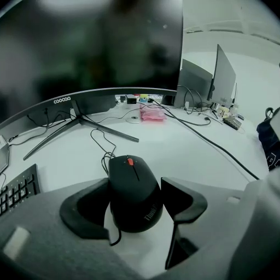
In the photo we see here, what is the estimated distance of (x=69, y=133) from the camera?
0.206 meters

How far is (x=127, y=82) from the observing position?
16.6 centimetres

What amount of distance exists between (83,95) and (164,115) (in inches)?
10.85

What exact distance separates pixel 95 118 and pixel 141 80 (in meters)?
0.236

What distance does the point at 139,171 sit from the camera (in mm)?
109

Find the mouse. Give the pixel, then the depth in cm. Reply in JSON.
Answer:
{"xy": [133, 191], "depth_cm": 8.7}

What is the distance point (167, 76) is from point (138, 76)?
0.085m

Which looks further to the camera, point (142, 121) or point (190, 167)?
point (142, 121)

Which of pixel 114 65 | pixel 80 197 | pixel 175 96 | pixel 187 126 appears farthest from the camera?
pixel 175 96

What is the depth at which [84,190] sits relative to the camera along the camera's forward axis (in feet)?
0.197

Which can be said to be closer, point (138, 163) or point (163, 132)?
point (138, 163)

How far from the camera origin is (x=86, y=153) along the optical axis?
156mm

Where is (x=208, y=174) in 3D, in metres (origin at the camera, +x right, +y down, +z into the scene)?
(0.138, 0.070, 0.134)

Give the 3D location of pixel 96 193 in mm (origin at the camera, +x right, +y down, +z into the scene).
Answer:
(-44, 56, 71)

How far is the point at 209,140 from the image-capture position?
0.216 metres

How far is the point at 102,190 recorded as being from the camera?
0.267 ft

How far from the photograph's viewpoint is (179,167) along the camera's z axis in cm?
14.9

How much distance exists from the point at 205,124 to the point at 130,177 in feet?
1.367
